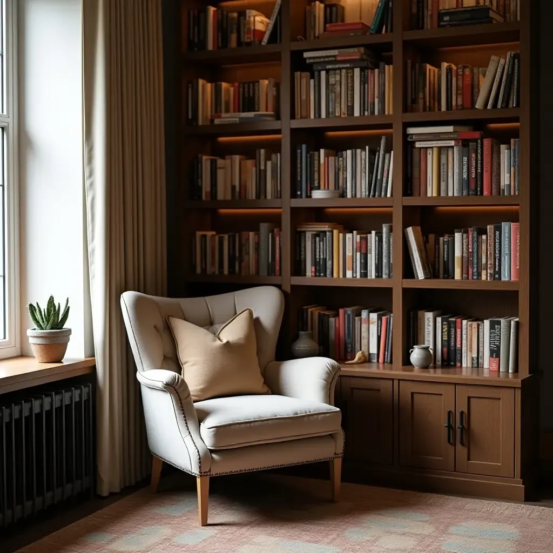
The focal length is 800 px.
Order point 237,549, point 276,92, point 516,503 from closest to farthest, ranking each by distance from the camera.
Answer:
1. point 237,549
2. point 516,503
3. point 276,92

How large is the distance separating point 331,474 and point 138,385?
1063 millimetres

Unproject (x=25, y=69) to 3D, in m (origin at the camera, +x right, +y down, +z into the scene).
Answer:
(-1.21, -0.99, 3.84)

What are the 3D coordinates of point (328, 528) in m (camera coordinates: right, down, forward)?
(0.22, 1.06, 3.35)

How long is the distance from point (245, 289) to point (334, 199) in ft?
2.18

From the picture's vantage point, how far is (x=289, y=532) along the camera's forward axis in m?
3.31

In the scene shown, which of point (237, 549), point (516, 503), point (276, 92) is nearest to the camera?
point (237, 549)

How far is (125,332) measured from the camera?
3.92 metres

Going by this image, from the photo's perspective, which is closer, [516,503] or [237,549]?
[237,549]

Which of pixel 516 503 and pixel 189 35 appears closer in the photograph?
pixel 516 503

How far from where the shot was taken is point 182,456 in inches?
135

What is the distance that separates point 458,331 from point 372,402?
557 mm

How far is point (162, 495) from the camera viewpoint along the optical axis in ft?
12.4

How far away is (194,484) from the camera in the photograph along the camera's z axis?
156 inches

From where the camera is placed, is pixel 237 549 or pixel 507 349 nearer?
pixel 237 549

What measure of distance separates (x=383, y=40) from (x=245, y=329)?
1588 millimetres

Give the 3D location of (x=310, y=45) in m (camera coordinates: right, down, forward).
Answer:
(0.18, -1.20, 4.14)

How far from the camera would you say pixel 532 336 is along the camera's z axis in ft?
12.8

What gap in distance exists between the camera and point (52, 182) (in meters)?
3.84

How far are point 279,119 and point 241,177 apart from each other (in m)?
0.38

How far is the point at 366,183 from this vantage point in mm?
4125

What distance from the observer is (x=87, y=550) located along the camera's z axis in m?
3.12

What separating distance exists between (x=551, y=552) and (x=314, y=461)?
103 centimetres
